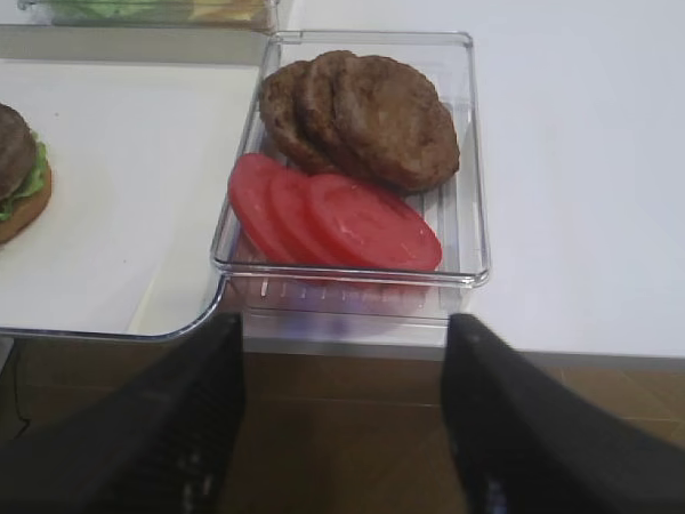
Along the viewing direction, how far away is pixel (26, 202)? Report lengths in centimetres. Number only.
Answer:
33.8
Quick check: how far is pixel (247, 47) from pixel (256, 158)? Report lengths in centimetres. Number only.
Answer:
14.1
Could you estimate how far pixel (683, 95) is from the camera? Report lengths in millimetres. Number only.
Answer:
388
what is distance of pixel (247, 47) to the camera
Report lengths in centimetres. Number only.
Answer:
40.9
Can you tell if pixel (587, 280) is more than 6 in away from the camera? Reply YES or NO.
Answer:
YES
